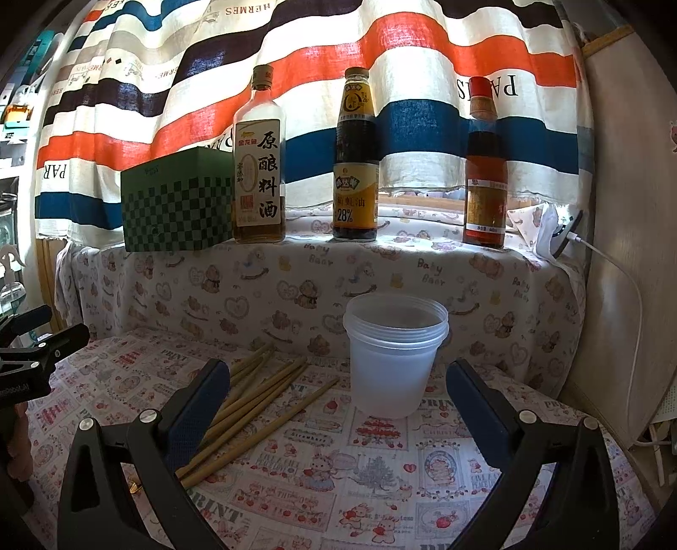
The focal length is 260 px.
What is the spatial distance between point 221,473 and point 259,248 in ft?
0.81

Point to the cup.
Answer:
(396, 356)

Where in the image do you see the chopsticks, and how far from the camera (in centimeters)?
(261, 405), 23.8 centimeters

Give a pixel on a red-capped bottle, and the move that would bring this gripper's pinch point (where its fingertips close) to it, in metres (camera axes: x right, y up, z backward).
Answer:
(487, 169), offset (0.194, 0.188, -0.147)

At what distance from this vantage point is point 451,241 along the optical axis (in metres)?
0.33

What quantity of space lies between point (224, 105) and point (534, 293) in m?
0.55

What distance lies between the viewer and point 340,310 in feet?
1.02

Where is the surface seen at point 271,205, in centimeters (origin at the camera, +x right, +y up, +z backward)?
(-8.5, 10.0, -30.7)

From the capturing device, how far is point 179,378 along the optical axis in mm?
261

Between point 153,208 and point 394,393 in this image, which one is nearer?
point 394,393

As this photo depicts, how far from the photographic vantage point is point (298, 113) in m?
0.30

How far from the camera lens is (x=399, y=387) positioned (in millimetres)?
211

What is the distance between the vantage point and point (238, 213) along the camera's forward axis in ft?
1.00

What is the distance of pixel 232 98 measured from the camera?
32.5 centimetres

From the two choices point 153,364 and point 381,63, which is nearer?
point 381,63

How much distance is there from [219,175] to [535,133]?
16.93 inches

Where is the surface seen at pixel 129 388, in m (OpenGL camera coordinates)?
(-0.253, -0.125, -0.220)

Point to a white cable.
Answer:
[640, 310]

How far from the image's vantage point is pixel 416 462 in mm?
172

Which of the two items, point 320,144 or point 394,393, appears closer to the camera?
point 394,393

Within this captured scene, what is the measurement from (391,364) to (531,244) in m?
0.31
